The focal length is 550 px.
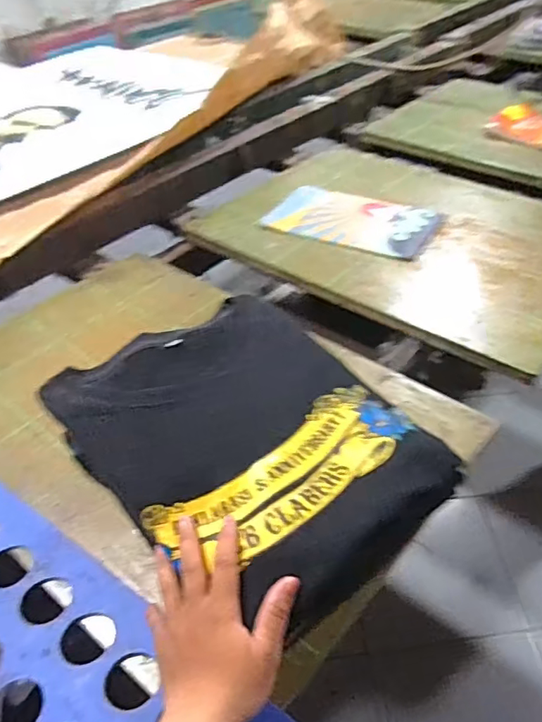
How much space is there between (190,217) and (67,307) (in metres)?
0.308

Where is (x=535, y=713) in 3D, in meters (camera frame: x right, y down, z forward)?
(0.580, 0.775, 1.080)

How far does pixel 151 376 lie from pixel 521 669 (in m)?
1.140

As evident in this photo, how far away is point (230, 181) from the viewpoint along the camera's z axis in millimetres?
1112

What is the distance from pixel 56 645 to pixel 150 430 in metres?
0.182

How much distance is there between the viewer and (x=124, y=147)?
1128mm

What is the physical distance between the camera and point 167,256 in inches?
36.53

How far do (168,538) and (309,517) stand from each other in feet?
0.351

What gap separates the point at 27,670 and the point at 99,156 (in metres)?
0.937

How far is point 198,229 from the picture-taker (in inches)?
36.20

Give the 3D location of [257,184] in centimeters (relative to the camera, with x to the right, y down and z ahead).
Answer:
(-2.1, -32.0, 106.3)

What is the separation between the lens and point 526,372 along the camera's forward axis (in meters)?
0.592

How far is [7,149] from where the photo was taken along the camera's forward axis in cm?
117.4

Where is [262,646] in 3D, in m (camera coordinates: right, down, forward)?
(-0.006, 0.186, 0.339)

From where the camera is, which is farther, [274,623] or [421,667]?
[421,667]

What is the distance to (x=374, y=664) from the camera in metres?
1.301

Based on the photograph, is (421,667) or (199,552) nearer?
(199,552)

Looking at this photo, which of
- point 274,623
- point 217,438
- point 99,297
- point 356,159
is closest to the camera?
point 274,623

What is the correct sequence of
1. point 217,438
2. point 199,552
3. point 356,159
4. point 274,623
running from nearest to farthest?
1. point 274,623
2. point 199,552
3. point 217,438
4. point 356,159

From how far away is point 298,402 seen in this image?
1.620ft

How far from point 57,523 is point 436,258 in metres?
0.585

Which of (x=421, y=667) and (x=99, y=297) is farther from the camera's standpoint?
(x=421, y=667)

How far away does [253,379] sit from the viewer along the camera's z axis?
1.672 ft
